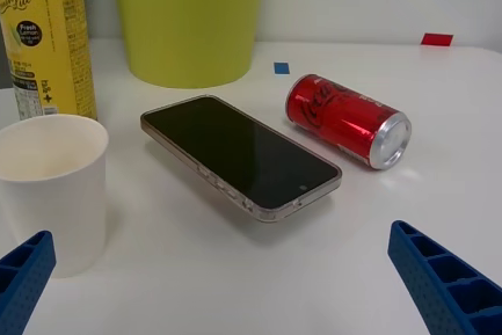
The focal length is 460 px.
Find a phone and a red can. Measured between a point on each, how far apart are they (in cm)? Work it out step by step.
Phone: at (242, 155), depth ~ 33.9 cm
Red can: at (349, 119), depth ~ 38.5 cm
Gap across the image ~ 9.6 cm
Depth gap = 38.5 - 33.9 = 4.6 cm
Distance = sqrt(gap across the image**2 + depth gap**2) = sqrt(9.6**2 + 4.6**2) = 10.6 cm
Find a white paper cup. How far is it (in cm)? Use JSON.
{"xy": [49, 188], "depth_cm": 23.9}
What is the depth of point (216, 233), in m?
0.320
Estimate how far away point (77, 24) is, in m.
0.351
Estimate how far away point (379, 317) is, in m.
0.261
